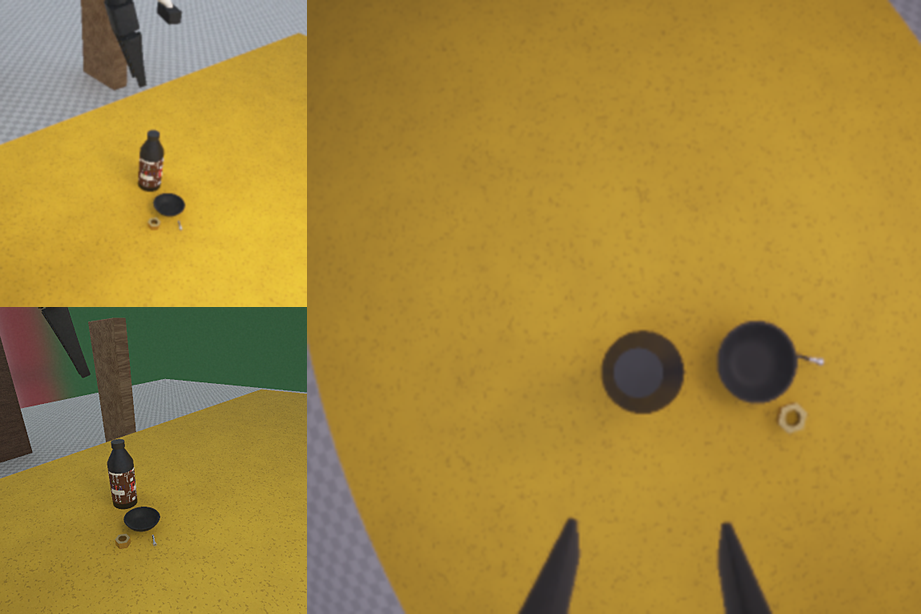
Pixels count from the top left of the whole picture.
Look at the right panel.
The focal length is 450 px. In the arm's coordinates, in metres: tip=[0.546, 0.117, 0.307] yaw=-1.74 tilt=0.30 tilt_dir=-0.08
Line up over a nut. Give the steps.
Nut: at (799, 422)
Where the gripper would land: (661, 420)
Offset right in the image ≈ 0.133 m
Offset up in the image ≈ 0.001 m
Image right, in the arm's axes = (cos(yaw), sin(yaw)) = (cos(-1.74), sin(-1.74)) = (-0.168, -0.986)
Image up, in the arm's axes = (-sin(yaw), cos(yaw)) = (0.986, -0.168)
Move = offset right · image right + offset up · image up = 0.133 · (-0.168, -0.986) + 0.001 · (0.986, -0.168) = (-0.021, -0.131) m
Goal = tip + move = (0.546, 0.117) + (-0.021, -0.131) = (0.525, -0.014) m
Distance to move = √((-0.021)² + (-0.131)²) = 0.133 m
Already lined up (within 0.02 m)? 0.133 ≥ 0.02, so no
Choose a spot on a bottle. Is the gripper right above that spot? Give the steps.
Bottle: at (643, 372)
Where the gripper would land: (661, 420)
Offset right in the image ≈ -0.010 m
Offset up in the image ≈ 0.047 m
Image right, in the arm's axes = (cos(yaw), sin(yaw)) = (cos(-1.74), sin(-1.74)) = (-0.168, -0.986)
Image up, in the arm's axes = (-sin(yaw), cos(yaw)) = (0.986, -0.168)
Move = offset right · image right + offset up · image up = -0.010 · (-0.168, -0.986) + 0.047 · (0.986, -0.168) = (0.048, 0.002) m
Goal = tip + move = (0.546, 0.117) + (0.048, 0.002) = (0.594, 0.119) m
Distance to move = √(0.048² + 0.002²) = 0.048 m
Lined up (within 0.02 m)? 0.048 ≥ 0.02, so no
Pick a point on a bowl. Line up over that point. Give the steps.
Bowl: at (756, 361)
Where the gripper would land: (661, 420)
Offset right in the image ≈ 0.090 m
Offset up in the image ≈ 0.059 m
Image right, in the arm's axes = (cos(yaw), sin(yaw)) = (cos(-1.74), sin(-1.74)) = (-0.168, -0.986)
Image up, in the arm's axes = (-sin(yaw), cos(yaw)) = (0.986, -0.168)
Move = offset right · image right + offset up · image up = 0.090 · (-0.168, -0.986) + 0.059 · (0.986, -0.168) = (0.043, -0.099) m
Goal = tip + move = (0.546, 0.117) + (0.043, -0.099) = (0.589, 0.018) m
Distance to move = √(0.043² + (-0.099)²) = 0.108 m
Already lined up (within 0.02 m)? 0.108 ≥ 0.02, so no
